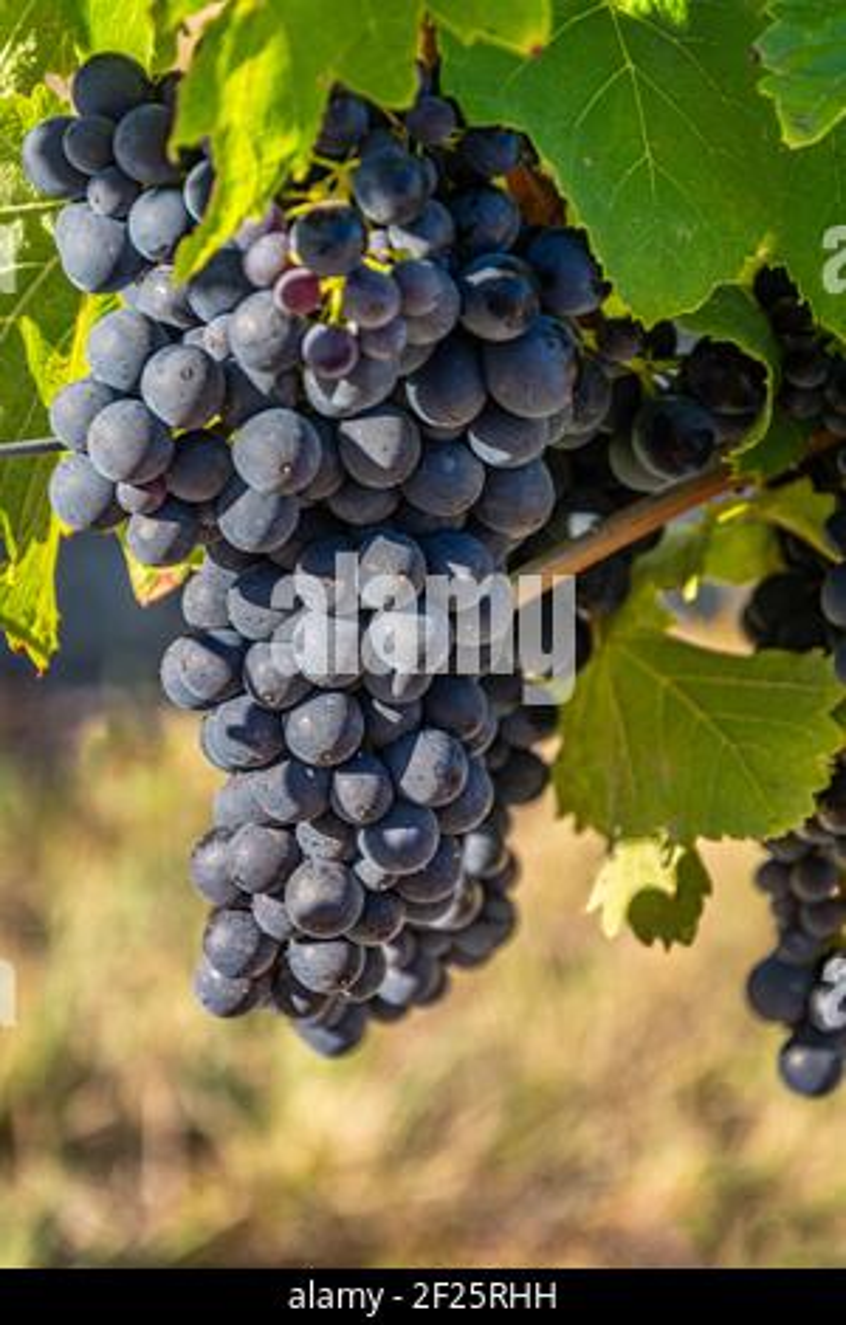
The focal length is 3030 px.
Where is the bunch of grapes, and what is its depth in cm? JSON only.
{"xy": [353, 503], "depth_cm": 52.6}
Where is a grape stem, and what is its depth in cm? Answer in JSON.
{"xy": [644, 520], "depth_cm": 61.4}
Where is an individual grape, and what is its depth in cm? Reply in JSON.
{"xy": [534, 370], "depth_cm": 51.5}
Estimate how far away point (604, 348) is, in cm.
56.8
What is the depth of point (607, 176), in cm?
53.9
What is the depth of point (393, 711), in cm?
54.2
